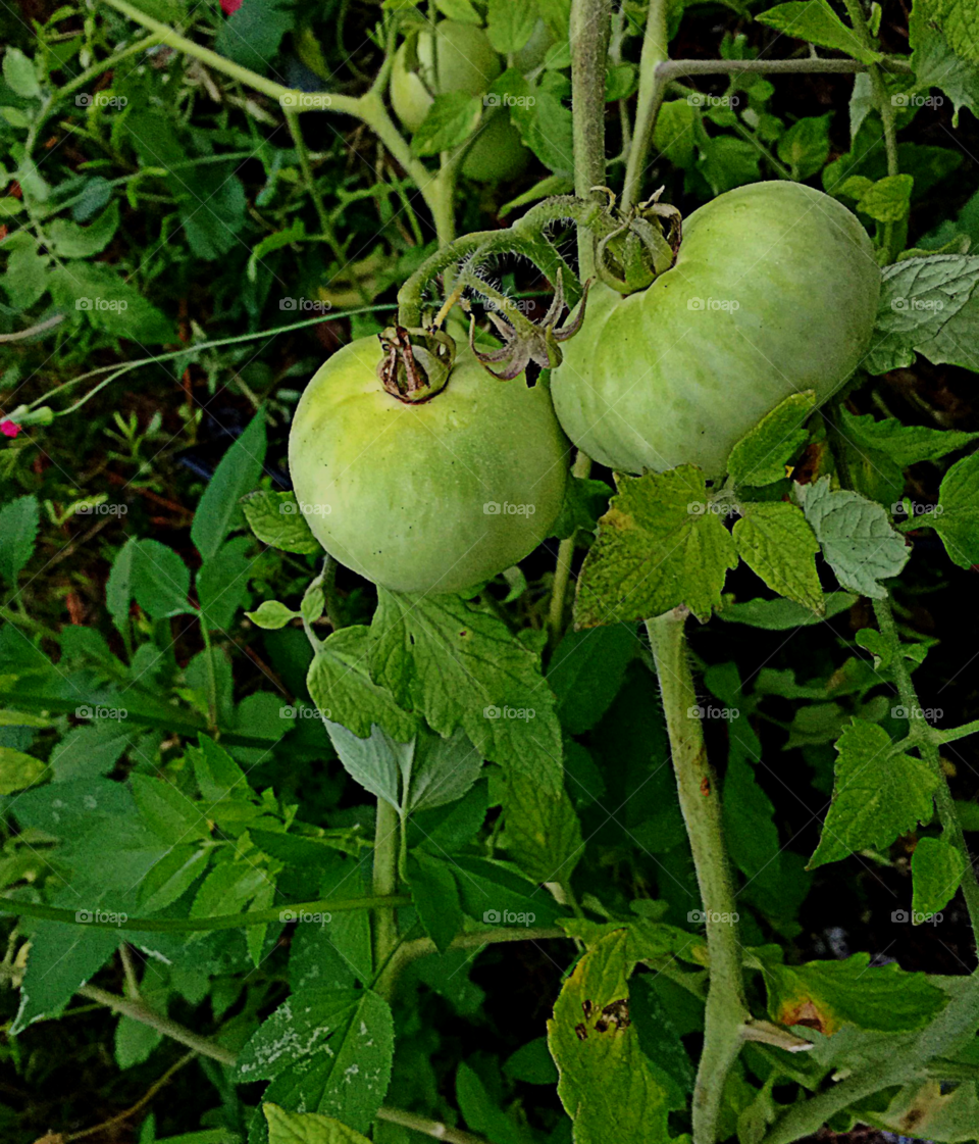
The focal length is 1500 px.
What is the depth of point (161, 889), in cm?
44.9
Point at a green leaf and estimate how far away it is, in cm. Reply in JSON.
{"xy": [467, 680], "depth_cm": 40.9}
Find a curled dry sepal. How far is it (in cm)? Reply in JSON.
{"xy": [529, 339], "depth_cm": 35.5}
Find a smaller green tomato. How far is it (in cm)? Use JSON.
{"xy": [426, 473], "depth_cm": 35.8}
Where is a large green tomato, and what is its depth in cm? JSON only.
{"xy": [721, 331], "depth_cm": 33.8}
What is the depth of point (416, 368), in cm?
36.3
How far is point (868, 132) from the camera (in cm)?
43.9
